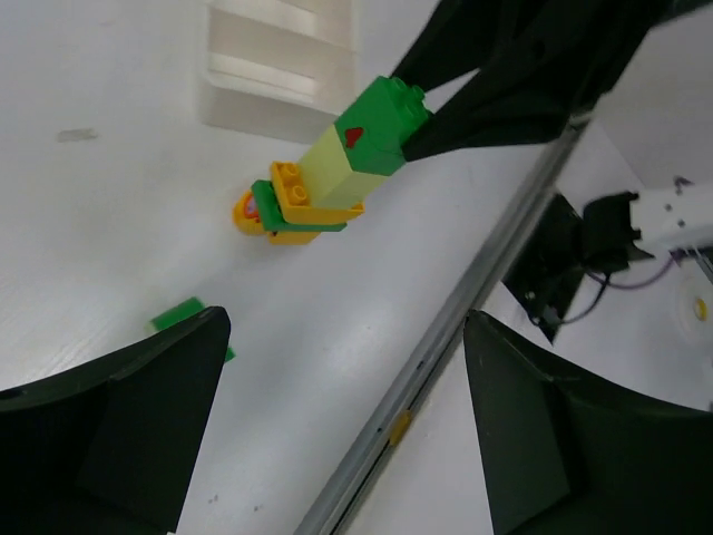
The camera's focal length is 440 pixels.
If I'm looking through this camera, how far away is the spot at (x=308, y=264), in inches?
18
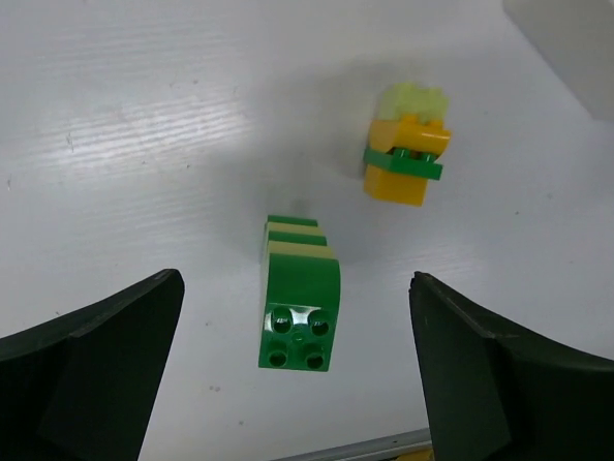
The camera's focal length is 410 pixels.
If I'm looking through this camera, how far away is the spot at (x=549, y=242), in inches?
13
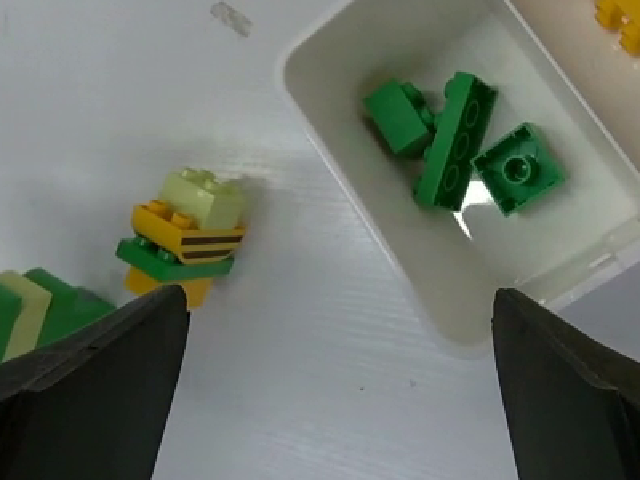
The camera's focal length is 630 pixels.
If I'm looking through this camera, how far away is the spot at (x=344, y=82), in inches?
11
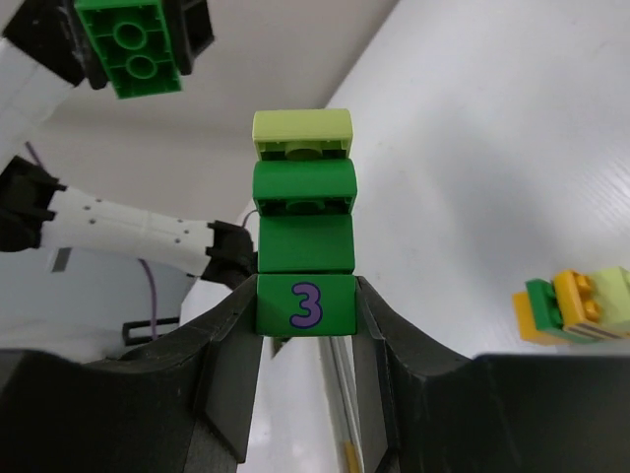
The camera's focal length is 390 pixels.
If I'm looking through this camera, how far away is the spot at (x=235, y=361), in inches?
4
